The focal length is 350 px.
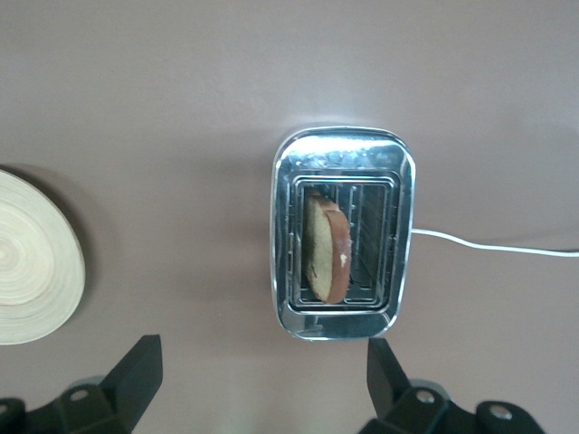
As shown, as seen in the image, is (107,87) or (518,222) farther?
(518,222)

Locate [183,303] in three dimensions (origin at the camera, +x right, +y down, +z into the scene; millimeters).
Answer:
(-188, 147, 606)

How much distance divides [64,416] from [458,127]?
0.577m

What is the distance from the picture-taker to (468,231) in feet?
1.907

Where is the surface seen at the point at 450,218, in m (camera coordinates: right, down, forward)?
(0.262, 0.000, 0.574)

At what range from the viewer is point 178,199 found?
556 mm

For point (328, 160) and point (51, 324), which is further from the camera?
point (51, 324)

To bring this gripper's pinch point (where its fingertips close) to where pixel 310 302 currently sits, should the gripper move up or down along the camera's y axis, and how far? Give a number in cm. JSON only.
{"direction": "down", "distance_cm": 3.8}

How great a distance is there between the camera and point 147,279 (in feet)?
1.945

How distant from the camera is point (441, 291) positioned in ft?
2.001

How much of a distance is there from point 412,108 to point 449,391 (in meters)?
0.532

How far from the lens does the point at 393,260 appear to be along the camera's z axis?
1.304ft

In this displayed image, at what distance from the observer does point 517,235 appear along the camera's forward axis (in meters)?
0.585

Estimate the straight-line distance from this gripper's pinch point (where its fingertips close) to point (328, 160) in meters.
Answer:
0.236

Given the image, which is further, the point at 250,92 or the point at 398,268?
the point at 250,92

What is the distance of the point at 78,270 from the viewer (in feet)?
1.831

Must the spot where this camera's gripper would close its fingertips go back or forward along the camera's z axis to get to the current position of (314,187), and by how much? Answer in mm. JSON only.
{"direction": "forward", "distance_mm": 234}

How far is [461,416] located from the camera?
0.103 meters

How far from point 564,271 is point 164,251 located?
68.7 cm

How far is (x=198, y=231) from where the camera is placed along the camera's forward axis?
0.571 meters

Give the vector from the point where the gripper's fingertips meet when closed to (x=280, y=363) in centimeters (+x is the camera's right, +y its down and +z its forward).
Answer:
(-0.9, 20.7, 47.9)

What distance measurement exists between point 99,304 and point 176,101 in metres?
0.372

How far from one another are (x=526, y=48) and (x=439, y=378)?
0.577 metres

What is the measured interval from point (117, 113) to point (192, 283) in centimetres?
29.3

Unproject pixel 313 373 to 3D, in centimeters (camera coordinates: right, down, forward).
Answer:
(4.0, 29.0, 65.0)

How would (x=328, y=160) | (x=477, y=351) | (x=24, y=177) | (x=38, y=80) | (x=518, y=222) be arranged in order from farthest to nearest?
1. (x=477, y=351)
2. (x=518, y=222)
3. (x=24, y=177)
4. (x=38, y=80)
5. (x=328, y=160)

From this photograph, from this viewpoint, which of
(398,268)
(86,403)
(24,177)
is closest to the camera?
(86,403)
